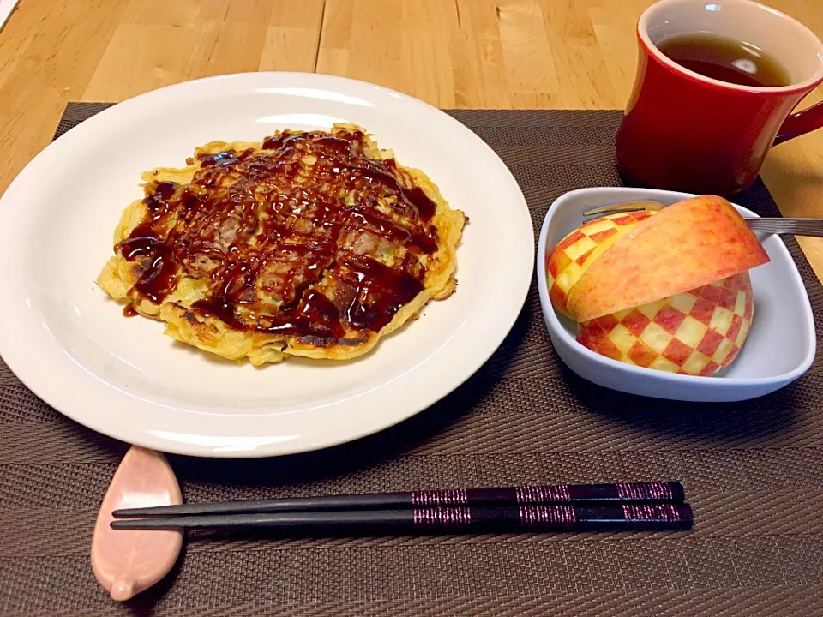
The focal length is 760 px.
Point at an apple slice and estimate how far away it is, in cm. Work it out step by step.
Pixel: (666, 257)
Edges: (567, 300), (745, 224)
Apparent span = √((745 - 567)² + (300 - 224)²) = 194 px
Real span ≈ 7.9 cm
Distance from the camera = focal length · real span / apparent span = 760 · 7.9 / 194 = 30.9 cm
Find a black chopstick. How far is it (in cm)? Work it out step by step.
Pixel: (446, 519)
Edges: (111, 524), (690, 515)
Apparent span = √((690 - 111)² + (524 - 515)²) = 579 px
Real span ≈ 22.0 cm
Distance from the camera = focal length · real span / apparent span = 760 · 22.0 / 579 = 28.9 cm
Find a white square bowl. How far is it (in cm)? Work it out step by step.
Pixel: (758, 354)
Edges: (537, 264), (812, 359)
Apparent span = √((812 - 537)² + (359 - 264)²) = 291 px
Real span ≈ 12.5 cm
Distance from the camera = focal length · real span / apparent span = 760 · 12.5 / 291 = 32.6 cm
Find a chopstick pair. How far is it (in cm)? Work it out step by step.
Pixel: (446, 512)
Edges: (116, 516), (690, 507)
Apparent span = √((690 - 116)² + (516 - 507)²) = 574 px
Real span ≈ 21.9 cm
Distance from the camera = focal length · real span / apparent span = 760 · 21.9 / 574 = 29.0 cm
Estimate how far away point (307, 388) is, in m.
0.319
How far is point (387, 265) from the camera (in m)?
0.354
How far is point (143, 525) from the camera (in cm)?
28.1
